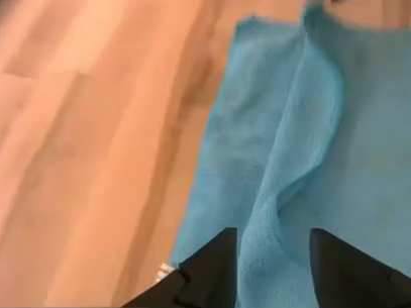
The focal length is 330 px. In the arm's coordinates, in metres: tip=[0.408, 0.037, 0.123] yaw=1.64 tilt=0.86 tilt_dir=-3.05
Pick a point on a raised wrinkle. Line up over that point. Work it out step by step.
Raised wrinkle: pixel (294, 151)
Where the gripper would land: (266, 301)
Error right in the picture ≈ 0.024 m
Error up in the picture ≈ 0.107 m
Picture right, in the arm's axes = (cos(yaw), sin(yaw)) = (cos(1.64), sin(1.64)) = (-0.069, 0.998)
Picture up, in the arm's axes = (-sin(yaw), cos(yaw)) = (-0.998, -0.069)
Move = error right × picture right + error up × picture up = 0.024 × (-0.069, 0.998) + 0.107 × (-0.998, -0.069) = (-0.108, 0.017) m
New position = tip + move = (0.408, 0.037) + (-0.108, 0.017) = (0.300, 0.054) m
Length of the move = √((-0.108)² + 0.017²) = 0.109 m
Lined up already (within 0.02 m)? 0.109 ≥ 0.02, so no
